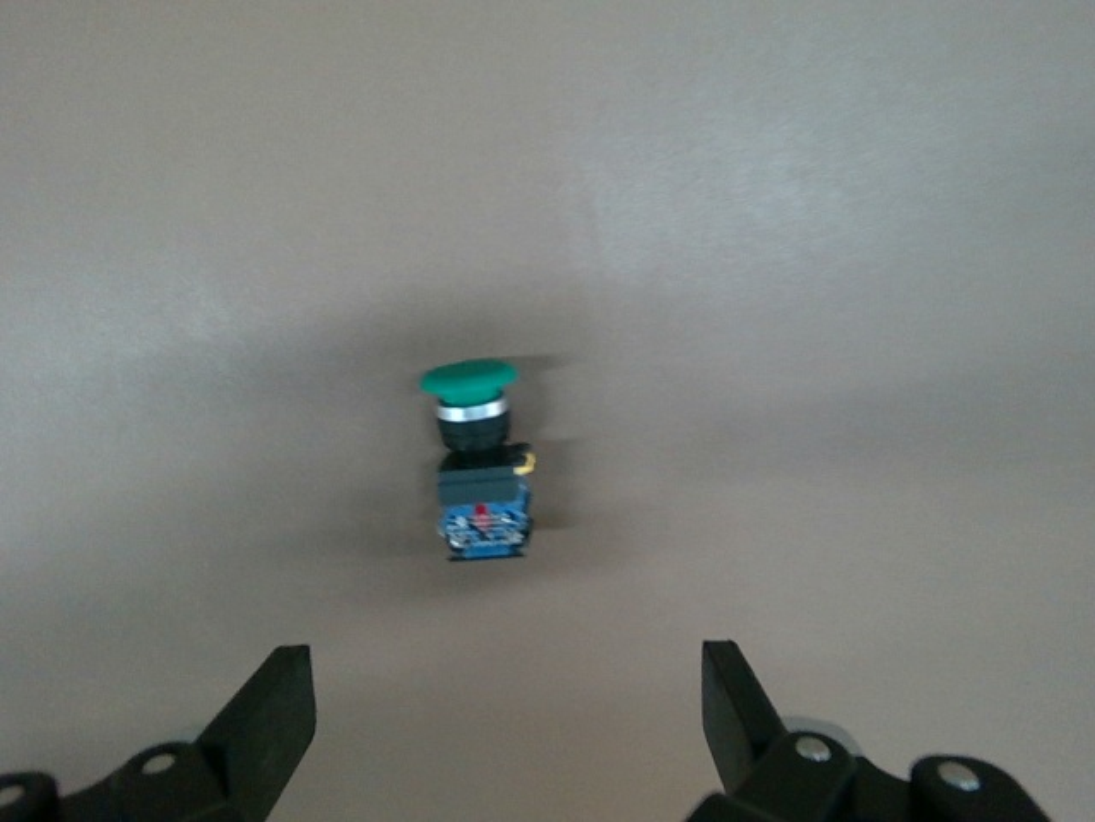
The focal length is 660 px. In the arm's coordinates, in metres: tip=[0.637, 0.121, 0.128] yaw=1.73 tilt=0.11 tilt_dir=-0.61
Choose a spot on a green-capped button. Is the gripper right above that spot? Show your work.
Green-capped button: at (466, 384)
Going straight down, the gripper lands at: (545, 494)
Offset right in the picture ≈ -0.027 m
Offset up in the picture ≈ 0.054 m
Picture right, in the arm's axes = (cos(yaw), sin(yaw)) = (cos(1.73), sin(1.73)) = (-0.159, 0.987)
Picture up, in the arm's axes = (-sin(yaw), cos(yaw)) = (-0.987, -0.159)
Move = offset right × picture right + offset up × picture up = -0.027 × (-0.159, 0.987) + 0.054 × (-0.987, -0.159) = (-0.049, -0.035) m
Goal = tip + move = (0.637, 0.121) + (-0.049, -0.035) = (0.588, 0.086) m
Length of the move = √((-0.049)² + (-0.035)²) = 0.060 m
Lined up (within 0.02 m)? 0.060 ≥ 0.02, so no
